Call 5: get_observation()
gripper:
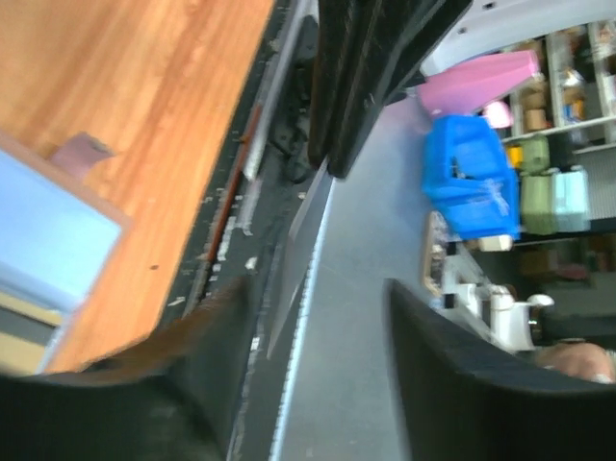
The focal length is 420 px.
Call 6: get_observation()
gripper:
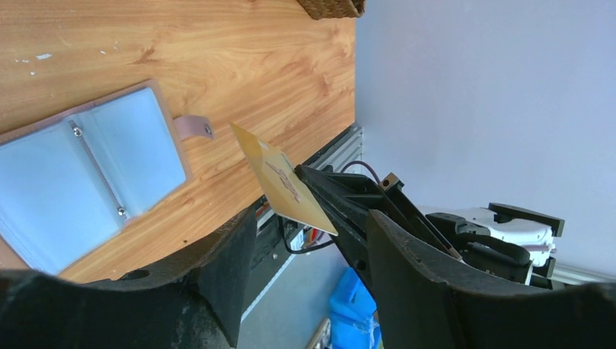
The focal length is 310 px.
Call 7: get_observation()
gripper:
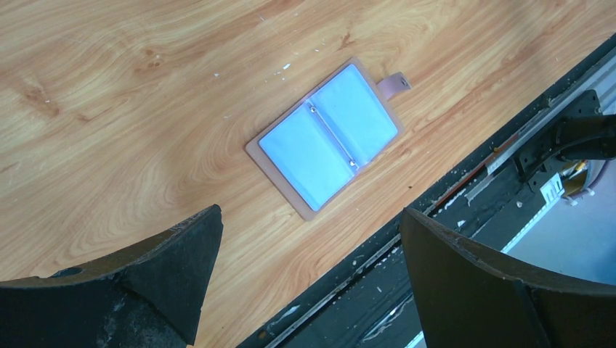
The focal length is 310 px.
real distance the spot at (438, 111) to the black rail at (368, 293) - 9.4 inches
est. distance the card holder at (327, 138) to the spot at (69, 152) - 9.0 inches
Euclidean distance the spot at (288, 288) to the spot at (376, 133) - 7.7 inches
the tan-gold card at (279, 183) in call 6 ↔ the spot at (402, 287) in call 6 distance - 4.6 inches
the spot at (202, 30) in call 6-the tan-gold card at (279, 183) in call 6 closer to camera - The tan-gold card at (279, 183) in call 6
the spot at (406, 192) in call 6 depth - 33.1 inches
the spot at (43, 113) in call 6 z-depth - 8.1 inches
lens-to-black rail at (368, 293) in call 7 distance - 14.7 inches
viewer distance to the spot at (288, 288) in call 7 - 13.2 inches
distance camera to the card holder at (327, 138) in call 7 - 13.0 inches
